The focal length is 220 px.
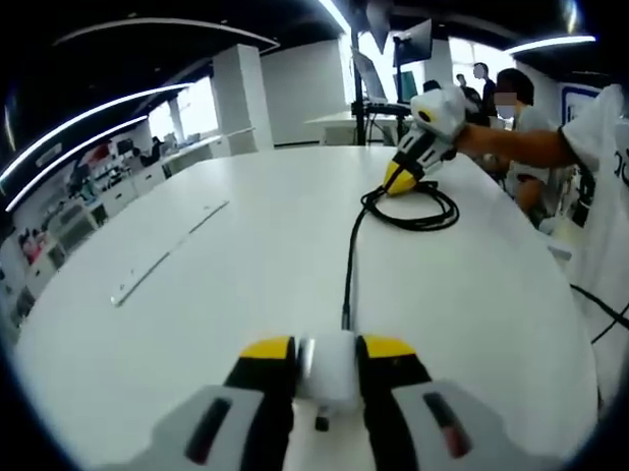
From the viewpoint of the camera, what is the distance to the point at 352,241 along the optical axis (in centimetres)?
24.8

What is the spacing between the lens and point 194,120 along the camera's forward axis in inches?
183.94

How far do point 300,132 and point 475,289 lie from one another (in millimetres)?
5319

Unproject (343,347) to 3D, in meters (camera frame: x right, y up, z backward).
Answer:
(0.015, -0.058, -0.100)

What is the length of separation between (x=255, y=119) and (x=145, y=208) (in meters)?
4.025

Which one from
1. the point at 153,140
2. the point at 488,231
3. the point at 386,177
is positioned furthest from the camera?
the point at 153,140

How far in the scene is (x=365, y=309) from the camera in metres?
0.171

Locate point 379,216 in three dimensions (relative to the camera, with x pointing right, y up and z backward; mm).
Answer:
(87, 26, -282)

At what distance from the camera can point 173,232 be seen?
0.341 meters

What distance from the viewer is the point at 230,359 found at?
143 mm

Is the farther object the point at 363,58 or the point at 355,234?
the point at 363,58

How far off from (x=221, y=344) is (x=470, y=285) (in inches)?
9.40

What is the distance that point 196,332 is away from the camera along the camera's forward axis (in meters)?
0.167

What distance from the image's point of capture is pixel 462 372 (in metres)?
0.103

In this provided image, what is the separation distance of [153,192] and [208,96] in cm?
527.6

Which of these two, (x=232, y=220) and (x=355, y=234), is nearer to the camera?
(x=355, y=234)

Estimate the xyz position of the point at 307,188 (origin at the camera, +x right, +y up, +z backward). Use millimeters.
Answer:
(-13, 90, -406)

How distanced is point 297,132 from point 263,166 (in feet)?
15.806

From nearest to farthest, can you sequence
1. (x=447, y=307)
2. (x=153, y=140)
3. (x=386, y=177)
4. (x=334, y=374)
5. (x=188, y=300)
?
(x=334, y=374) → (x=447, y=307) → (x=188, y=300) → (x=386, y=177) → (x=153, y=140)

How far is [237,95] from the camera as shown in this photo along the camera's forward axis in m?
3.400

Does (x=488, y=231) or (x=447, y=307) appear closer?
(x=447, y=307)

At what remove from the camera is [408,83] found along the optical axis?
1.135 meters

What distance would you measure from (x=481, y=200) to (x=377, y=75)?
82.7cm
